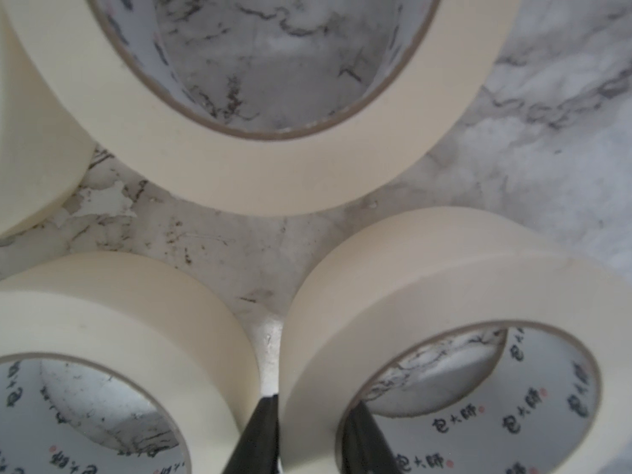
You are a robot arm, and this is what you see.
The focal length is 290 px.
In the gripper's camera frame, the direction toward the roll at column 517, row 459 is down.
To grasp the roll at column 517, row 459, the jaws have to slide right.
